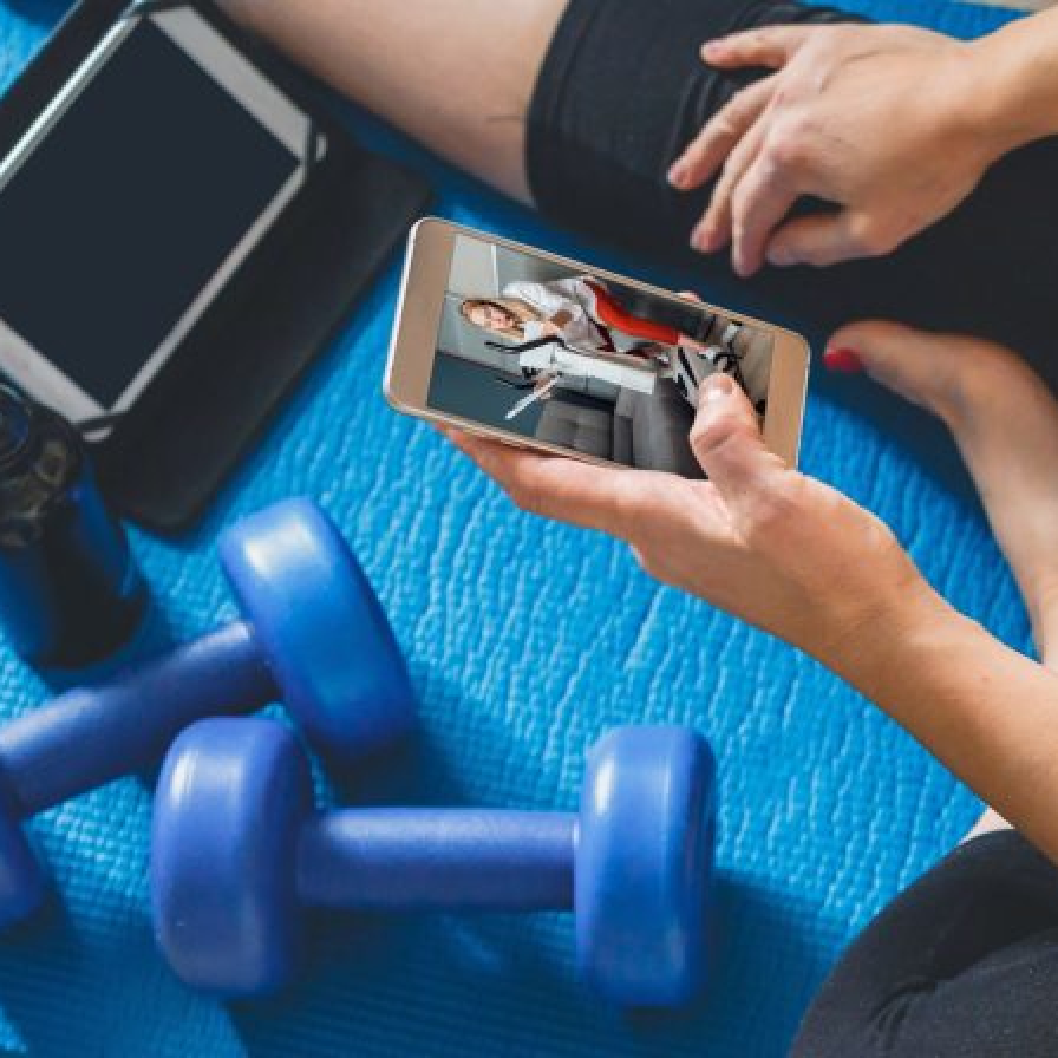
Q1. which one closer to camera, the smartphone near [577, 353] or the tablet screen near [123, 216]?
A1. The smartphone.

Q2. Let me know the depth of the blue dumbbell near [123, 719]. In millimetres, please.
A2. 902 mm.

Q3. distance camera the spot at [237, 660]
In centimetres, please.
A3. 91.4 cm.

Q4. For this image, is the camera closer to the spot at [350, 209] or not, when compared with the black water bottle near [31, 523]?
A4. No.

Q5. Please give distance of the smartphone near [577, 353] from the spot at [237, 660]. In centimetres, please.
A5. 19.3 cm.

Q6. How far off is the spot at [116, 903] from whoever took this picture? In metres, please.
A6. 0.927 m.

